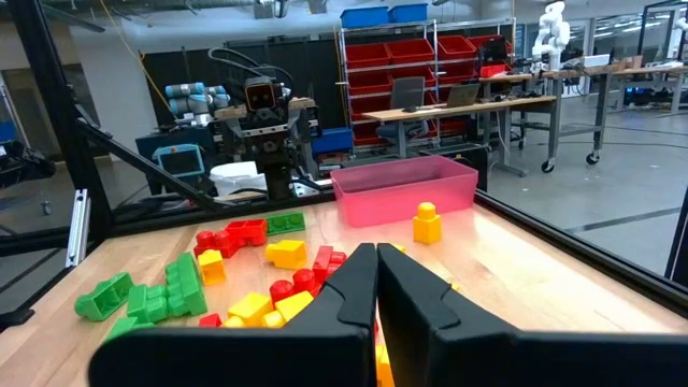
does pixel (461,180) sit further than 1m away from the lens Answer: No
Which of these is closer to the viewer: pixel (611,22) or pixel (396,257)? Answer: Pixel (396,257) is the nearer one.
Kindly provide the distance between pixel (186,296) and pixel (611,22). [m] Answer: I get 6.52m.
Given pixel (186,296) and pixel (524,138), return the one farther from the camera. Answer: That's pixel (524,138).
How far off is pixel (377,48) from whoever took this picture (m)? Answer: Looks like 4.34m.
